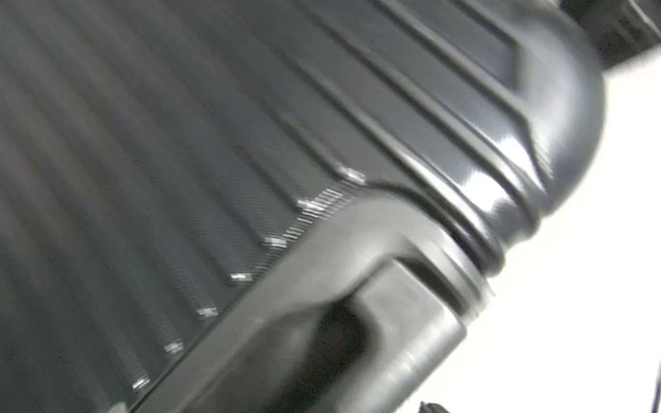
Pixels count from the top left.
Prompt: is the camera less than 4 in away from the spot at pixel 420,274
Response: No

Prompt: I'd like the distance from the camera to the spot at pixel 224,71. Answer in inches. Number only.
Response: 5.7

Prompt: Which lies at the greater depth: the spot at pixel 355,232 or the spot at pixel 257,2?
Response: spot at pixel 257,2

Prompt: Distance of the spot at pixel 247,76 from the lens, in inches? Number only.
Response: 5.6

Prompt: Quick one: depth of the spot at pixel 142,298, in inches? Number only.
Response: 5.2

Prompt: I need to know: is the spot at pixel 391,46 over 13 in from the camera?
Response: No

